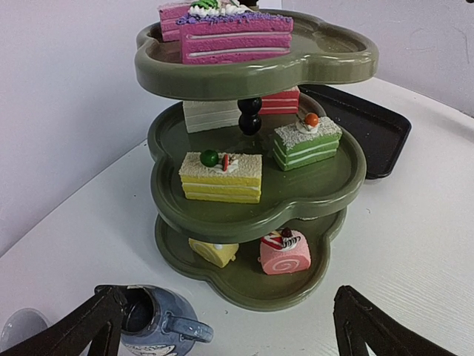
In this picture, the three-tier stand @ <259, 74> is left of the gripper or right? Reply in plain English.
Compared with the jaws, the three-tier stand @ <259, 74> is off to the right.
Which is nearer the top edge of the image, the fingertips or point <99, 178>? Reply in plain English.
Point <99, 178> is closer to the top edge than the fingertips.
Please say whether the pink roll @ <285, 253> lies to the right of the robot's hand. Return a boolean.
True
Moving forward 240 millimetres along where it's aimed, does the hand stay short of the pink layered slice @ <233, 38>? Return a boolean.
False
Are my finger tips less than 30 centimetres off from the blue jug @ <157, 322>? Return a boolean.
True
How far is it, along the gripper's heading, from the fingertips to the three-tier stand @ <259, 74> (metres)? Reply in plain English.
Along where the gripper points, the separation between its tips and the three-tier stand @ <259, 74> is 0.066 metres.
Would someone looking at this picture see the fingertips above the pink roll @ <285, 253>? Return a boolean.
False.
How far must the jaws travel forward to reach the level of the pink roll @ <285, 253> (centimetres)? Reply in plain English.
Measured along the approach axis, the fingertips are short of the pink roll @ <285, 253> by 14.0 centimetres.
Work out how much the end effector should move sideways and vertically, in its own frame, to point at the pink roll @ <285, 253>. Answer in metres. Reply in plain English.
To center the pink roll @ <285, 253> on the tool axis, the gripper moves 0.061 metres right and 0.104 metres down.
